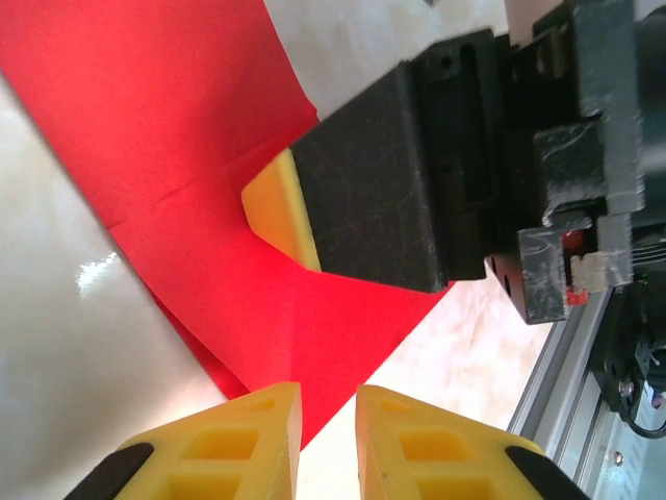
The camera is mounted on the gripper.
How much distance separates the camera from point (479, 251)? 9.7 centimetres
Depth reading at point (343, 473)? 16.0 centimetres
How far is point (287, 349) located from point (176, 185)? 6.9 centimetres
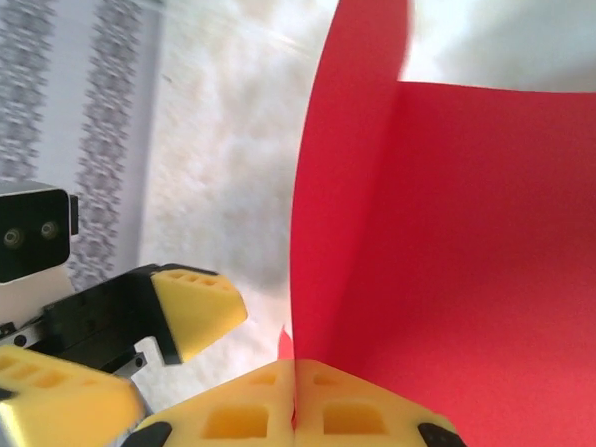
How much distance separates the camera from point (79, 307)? 19.7 centimetres
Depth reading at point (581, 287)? 12.7 centimetres
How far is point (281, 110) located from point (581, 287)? 24.0 centimetres
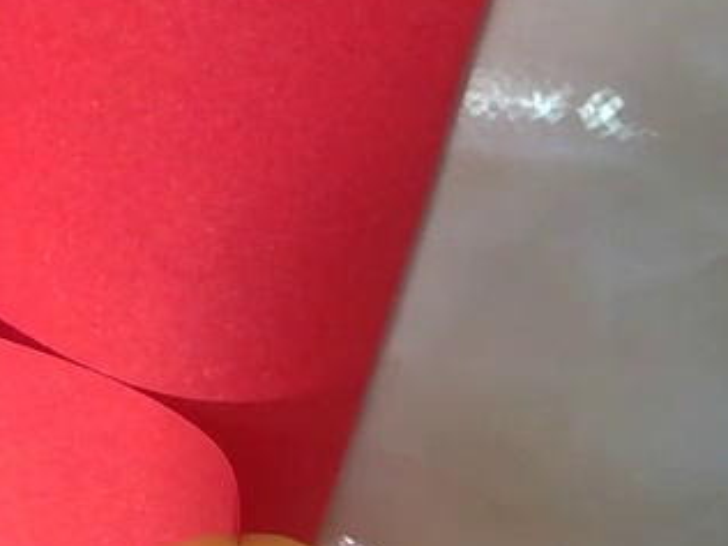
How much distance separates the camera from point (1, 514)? 12.3 centimetres
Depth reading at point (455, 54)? 8.9 centimetres
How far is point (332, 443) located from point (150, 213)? 3.4 centimetres
